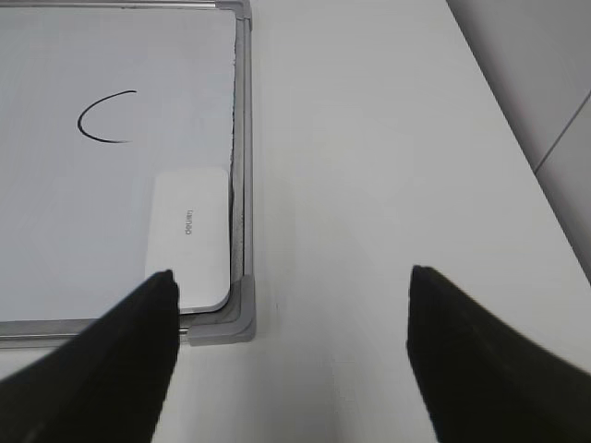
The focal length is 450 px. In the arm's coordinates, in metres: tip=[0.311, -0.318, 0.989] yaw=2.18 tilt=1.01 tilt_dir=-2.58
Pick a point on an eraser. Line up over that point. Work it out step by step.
Eraser: pixel (188, 234)
Where the gripper would land: (265, 423)
Offset right in the picture ≈ -0.064 m
Offset up in the picture ≈ 0.134 m
Picture right, in the arm's axes = (cos(yaw), sin(yaw)) = (cos(2.18), sin(2.18)) = (-0.572, 0.820)
Picture up, in the arm's axes = (-sin(yaw), cos(yaw)) = (-0.820, -0.572)
Move = offset right × picture right + offset up × picture up = -0.064 × (-0.572, 0.820) + 0.134 × (-0.820, -0.572) = (-0.073, -0.129) m
Goal = tip + move = (0.311, -0.318) + (-0.073, -0.129) = (0.238, -0.447) m
Distance to move = √((-0.073)² + (-0.129)²) = 0.148 m
Already lined up (within 0.02 m)? 0.148 ≥ 0.02, so no
